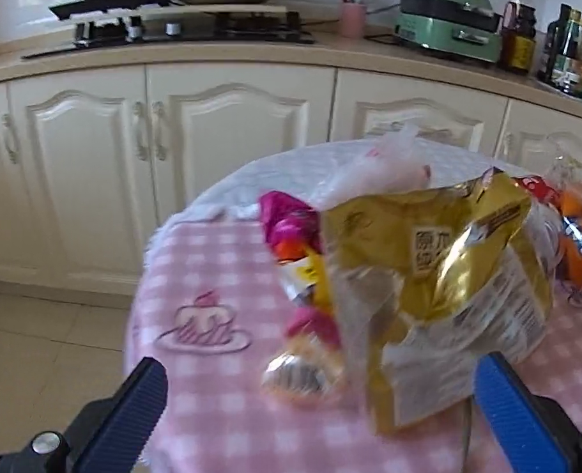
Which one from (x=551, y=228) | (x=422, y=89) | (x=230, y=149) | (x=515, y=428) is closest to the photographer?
(x=515, y=428)

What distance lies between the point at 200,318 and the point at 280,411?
0.261 feet

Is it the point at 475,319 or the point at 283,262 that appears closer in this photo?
the point at 475,319

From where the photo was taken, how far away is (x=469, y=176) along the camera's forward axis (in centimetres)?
44.0

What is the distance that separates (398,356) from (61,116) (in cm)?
95.5

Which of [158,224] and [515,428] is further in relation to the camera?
[158,224]

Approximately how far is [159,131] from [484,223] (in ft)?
2.643

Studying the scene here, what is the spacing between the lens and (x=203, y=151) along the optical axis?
2.851 ft

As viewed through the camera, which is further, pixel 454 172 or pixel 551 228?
pixel 454 172

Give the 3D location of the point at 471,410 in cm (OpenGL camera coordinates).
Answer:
(9.5, -9.2, -17.9)

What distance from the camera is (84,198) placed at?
3.076 feet

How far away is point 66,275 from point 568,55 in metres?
1.628

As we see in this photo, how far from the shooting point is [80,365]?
97.7cm

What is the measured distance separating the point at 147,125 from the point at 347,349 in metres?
0.818

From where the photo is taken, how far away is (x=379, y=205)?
0.621ft

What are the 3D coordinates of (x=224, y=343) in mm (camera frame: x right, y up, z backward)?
(-38, -60, -216)

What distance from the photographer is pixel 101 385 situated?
3.068ft

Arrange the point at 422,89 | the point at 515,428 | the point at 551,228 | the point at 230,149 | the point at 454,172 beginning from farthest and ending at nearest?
the point at 230,149, the point at 422,89, the point at 454,172, the point at 551,228, the point at 515,428

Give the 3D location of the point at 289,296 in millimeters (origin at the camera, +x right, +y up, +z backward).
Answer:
(-1, -39, -253)

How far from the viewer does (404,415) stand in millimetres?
158

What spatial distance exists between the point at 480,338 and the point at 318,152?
332mm

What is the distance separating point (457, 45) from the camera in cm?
81.8

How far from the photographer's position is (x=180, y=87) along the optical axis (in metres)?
0.781
